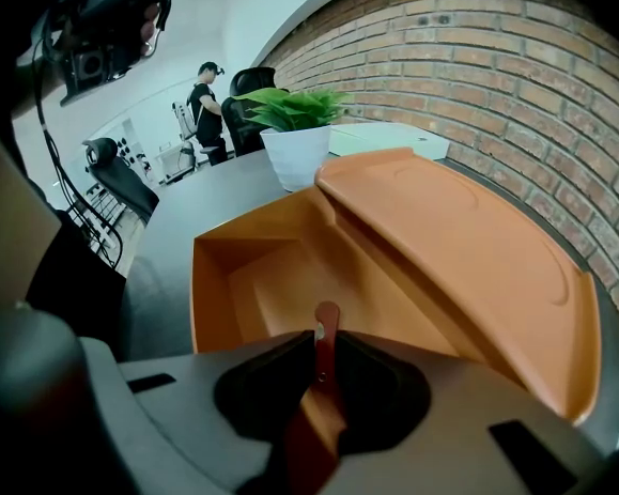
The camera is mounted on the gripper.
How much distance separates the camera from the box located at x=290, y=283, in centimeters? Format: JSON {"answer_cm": 15.0}
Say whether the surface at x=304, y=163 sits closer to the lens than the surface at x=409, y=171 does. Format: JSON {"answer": false}
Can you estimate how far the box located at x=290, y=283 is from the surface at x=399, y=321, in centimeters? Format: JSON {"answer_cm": 10.1}
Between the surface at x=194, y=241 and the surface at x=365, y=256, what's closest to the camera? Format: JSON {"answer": "surface at x=194, y=241"}
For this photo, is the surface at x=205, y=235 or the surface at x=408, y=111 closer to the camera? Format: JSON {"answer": "surface at x=205, y=235"}
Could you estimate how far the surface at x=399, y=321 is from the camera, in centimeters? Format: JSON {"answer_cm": 11.1}
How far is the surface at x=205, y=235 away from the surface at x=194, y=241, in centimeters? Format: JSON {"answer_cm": 1.1}
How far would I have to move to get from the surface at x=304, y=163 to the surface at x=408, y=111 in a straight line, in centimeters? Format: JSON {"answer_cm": 53.2}
